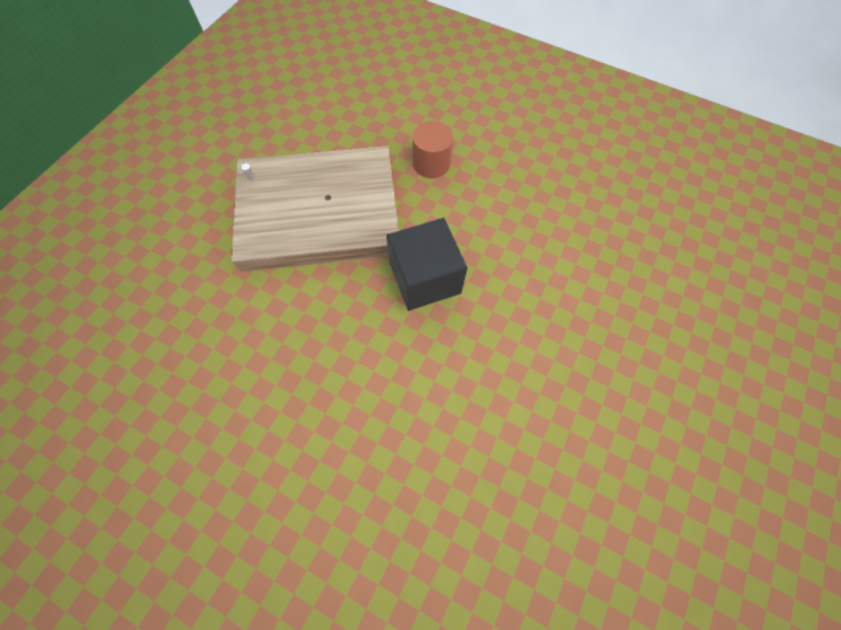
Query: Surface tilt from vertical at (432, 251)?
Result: about 90 degrees
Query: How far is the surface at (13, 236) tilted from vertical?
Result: about 90 degrees
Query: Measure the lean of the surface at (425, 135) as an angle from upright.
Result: about 90 degrees
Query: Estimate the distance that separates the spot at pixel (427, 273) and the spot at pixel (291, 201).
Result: about 14.5 cm
